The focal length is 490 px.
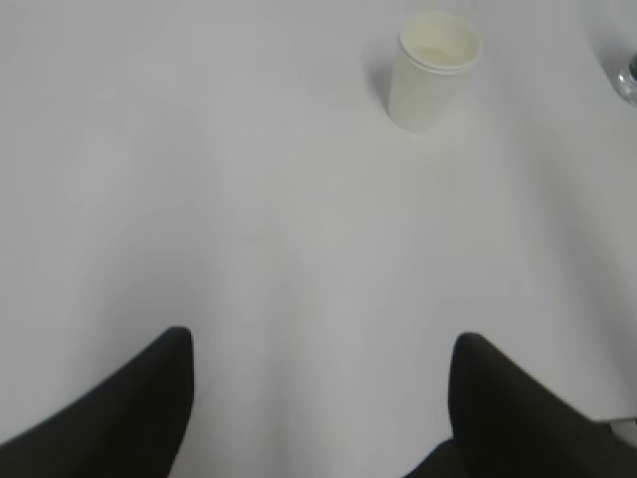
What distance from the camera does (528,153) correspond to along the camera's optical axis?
47.2 centimetres

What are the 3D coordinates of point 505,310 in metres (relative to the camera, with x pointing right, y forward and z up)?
(0.143, 0.377, -0.067)

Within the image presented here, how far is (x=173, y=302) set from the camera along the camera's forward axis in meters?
0.350

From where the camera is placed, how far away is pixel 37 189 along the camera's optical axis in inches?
15.38

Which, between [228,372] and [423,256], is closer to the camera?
[228,372]

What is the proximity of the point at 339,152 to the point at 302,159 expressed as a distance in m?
0.037

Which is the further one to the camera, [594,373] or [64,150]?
[64,150]

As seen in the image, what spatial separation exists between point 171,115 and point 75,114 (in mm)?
82

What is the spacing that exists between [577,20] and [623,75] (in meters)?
0.128

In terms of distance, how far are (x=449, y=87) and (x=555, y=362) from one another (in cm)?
23.1

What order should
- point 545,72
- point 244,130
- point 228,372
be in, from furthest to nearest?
point 545,72 → point 244,130 → point 228,372

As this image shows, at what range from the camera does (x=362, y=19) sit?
565mm

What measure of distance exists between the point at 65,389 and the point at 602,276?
407 millimetres

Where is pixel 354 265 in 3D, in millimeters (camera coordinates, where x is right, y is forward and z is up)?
(28, 384, -34)

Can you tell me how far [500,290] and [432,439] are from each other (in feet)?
0.426

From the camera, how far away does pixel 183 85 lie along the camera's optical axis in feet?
1.556

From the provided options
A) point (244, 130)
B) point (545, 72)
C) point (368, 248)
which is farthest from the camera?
point (545, 72)

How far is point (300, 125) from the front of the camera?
0.462m

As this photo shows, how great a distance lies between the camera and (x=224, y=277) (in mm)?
365

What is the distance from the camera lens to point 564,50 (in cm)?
57.1

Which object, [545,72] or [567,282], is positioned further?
[545,72]

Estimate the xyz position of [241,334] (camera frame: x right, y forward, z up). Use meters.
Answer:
(-0.054, 0.343, -0.078)

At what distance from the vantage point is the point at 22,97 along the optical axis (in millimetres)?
443
